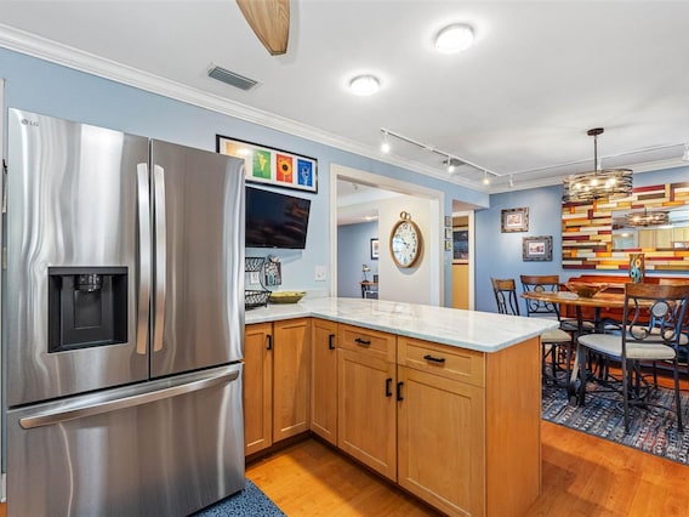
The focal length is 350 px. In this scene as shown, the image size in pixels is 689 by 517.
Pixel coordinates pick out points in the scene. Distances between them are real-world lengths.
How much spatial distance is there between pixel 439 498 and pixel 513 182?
4.70 meters

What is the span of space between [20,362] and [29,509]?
1.86 ft

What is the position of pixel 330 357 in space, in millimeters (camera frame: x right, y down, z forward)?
(-91, 635, 2240)

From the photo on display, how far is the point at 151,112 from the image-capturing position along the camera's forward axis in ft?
7.63

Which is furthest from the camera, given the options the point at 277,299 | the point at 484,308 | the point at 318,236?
the point at 484,308

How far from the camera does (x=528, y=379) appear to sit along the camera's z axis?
1.72 m

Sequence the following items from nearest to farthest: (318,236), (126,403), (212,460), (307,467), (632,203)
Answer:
(126,403) < (212,460) < (307,467) < (318,236) < (632,203)

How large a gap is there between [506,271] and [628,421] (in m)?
2.94

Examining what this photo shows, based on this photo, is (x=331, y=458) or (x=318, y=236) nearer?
(x=331, y=458)

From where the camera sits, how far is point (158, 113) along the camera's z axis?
2356 mm

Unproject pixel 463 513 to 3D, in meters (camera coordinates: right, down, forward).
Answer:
(0.52, 1.11, 1.52)

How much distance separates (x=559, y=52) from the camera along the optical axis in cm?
202

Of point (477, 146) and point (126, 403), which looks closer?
point (126, 403)

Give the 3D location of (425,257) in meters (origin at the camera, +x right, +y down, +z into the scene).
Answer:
(1.09, -0.01, 4.72)

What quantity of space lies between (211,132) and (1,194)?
4.19 feet

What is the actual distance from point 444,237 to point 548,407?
2.31m

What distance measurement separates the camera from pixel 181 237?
5.47 feet

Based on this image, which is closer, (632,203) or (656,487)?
(656,487)

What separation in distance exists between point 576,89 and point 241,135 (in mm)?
2465

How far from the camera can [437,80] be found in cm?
232

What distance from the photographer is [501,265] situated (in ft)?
18.0

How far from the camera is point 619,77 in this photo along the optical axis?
7.49 feet

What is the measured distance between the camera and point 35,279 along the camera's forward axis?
1.33m
